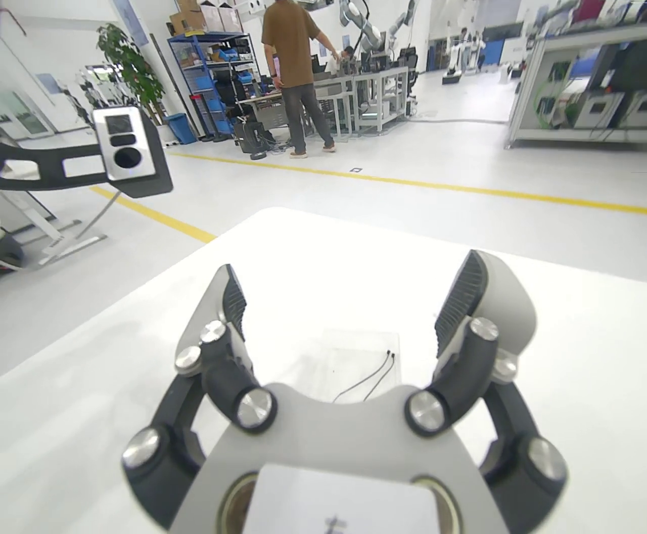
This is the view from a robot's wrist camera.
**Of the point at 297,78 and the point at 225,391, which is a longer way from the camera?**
point at 297,78

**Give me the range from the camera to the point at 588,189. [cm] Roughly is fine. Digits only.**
172

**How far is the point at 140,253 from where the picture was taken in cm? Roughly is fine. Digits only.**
179

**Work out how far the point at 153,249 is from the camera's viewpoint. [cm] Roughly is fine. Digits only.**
182

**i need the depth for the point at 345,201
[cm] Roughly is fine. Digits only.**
209

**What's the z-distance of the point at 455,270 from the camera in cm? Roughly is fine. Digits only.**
39

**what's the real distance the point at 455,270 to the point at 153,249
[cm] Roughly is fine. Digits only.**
225

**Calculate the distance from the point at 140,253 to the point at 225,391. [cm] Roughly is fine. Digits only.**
233

